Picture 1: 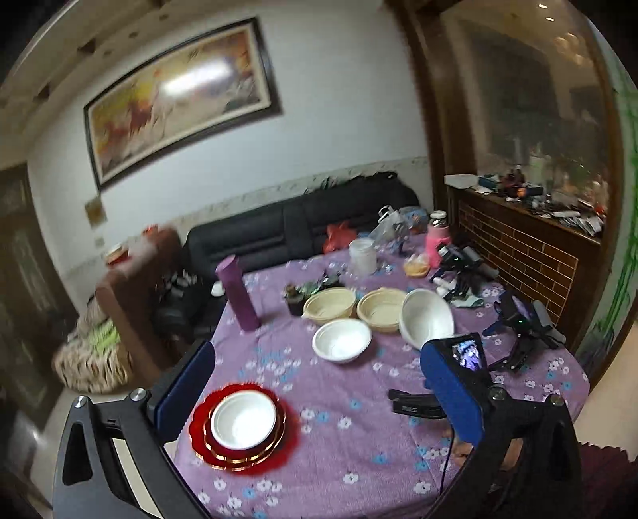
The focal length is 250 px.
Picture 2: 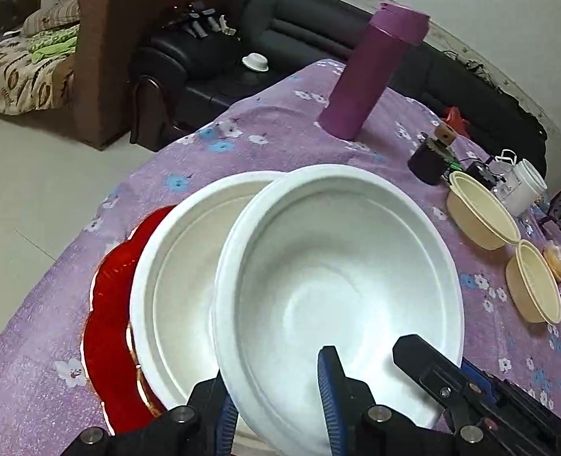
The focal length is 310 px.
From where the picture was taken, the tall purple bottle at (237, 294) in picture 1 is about 636mm away.
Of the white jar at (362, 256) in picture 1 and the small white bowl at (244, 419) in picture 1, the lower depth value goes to the small white bowl.
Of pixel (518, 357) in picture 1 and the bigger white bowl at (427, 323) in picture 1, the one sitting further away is the bigger white bowl at (427, 323) in picture 1.
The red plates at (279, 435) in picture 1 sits 347mm from the camera.
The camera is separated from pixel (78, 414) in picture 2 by 130mm.
